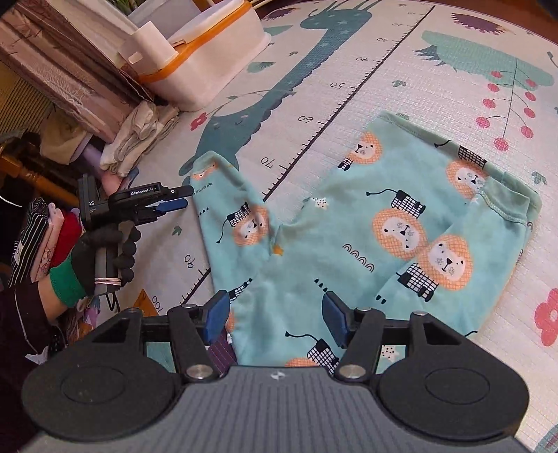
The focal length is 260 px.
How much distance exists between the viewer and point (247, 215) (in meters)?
0.376

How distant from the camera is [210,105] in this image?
60.7 centimetres

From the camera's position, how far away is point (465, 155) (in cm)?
24.5

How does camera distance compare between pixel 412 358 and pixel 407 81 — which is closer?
pixel 412 358

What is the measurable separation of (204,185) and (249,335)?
10.79 inches

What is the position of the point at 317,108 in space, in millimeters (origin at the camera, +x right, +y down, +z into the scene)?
(73, -221, 413)

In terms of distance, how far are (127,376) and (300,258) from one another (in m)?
0.269

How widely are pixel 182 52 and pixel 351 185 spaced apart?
1.815 ft

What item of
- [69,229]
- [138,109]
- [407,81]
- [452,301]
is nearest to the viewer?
[452,301]

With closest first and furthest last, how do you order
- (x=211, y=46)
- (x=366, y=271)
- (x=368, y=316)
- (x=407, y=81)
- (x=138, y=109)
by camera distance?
(x=368, y=316)
(x=366, y=271)
(x=407, y=81)
(x=211, y=46)
(x=138, y=109)

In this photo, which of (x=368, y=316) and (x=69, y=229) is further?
(x=69, y=229)

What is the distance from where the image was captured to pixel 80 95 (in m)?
0.503

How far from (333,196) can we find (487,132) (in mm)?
252

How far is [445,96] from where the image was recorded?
0.303 m

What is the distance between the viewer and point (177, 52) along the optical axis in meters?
0.506

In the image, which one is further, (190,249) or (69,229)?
(69,229)

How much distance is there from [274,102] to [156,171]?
33.8 centimetres

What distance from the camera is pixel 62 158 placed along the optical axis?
1.891 feet

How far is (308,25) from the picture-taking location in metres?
0.599

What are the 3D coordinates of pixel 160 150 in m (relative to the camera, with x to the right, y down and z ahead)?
(-0.314, -0.231, 0.636)

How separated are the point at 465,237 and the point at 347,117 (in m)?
0.265

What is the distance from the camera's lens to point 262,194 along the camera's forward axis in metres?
0.388

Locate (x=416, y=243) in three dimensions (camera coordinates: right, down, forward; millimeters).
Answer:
(152, 9, 250)
